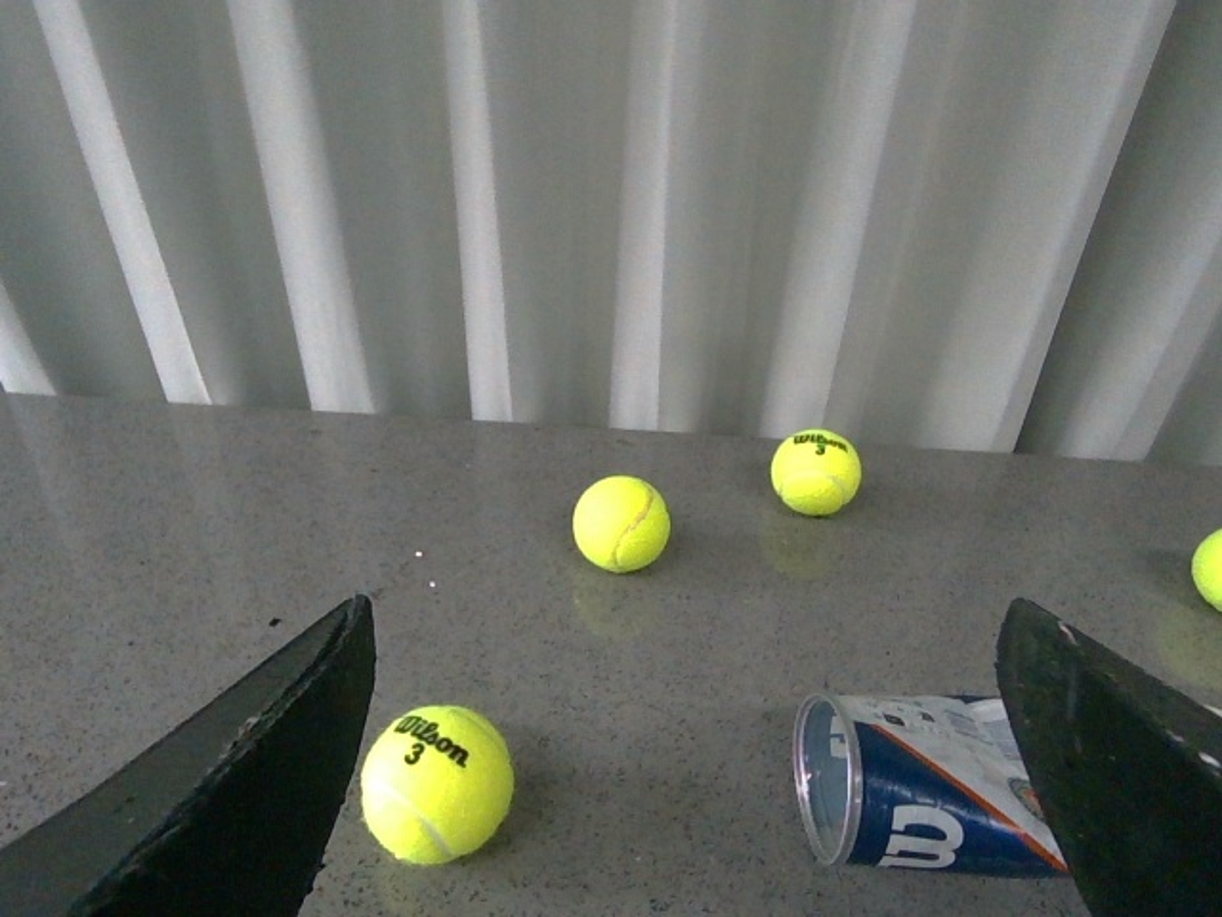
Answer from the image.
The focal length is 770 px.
Need depth of the can at 927,780 from the camera. Roughly is fine. Tell me briefly.
31 cm, roughly.
For my lab report, what is the width of the Wilson ball at 438,782? Roughly is fine. Tell me briefly.
Roughly 7 cm.
